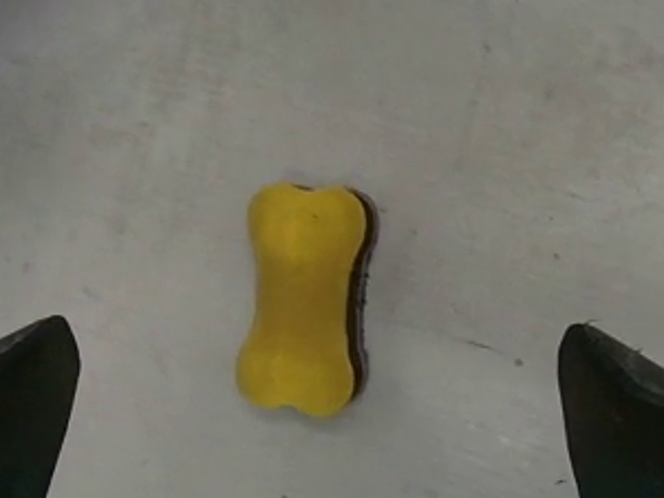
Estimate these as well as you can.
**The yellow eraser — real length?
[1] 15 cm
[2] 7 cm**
2

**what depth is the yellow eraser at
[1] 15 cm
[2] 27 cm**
2

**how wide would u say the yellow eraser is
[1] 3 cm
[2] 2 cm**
1

